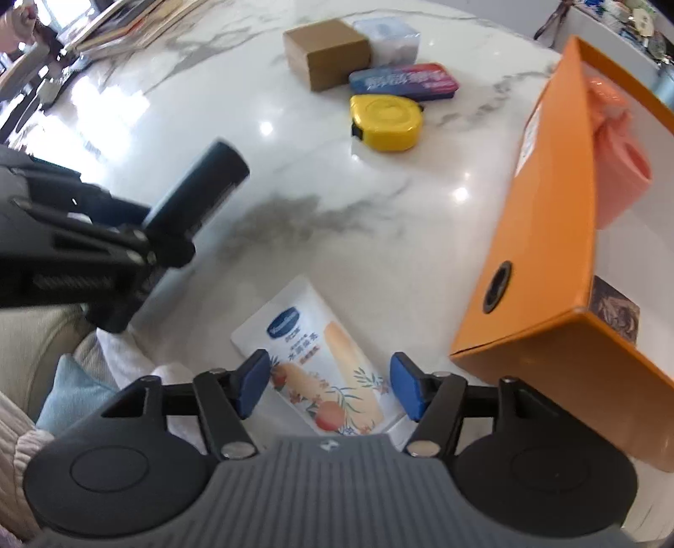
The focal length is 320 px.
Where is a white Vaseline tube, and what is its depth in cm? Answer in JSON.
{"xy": [314, 358], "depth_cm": 15.9}
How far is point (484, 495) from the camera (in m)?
0.042
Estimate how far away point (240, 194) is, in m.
0.201
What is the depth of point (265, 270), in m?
0.184
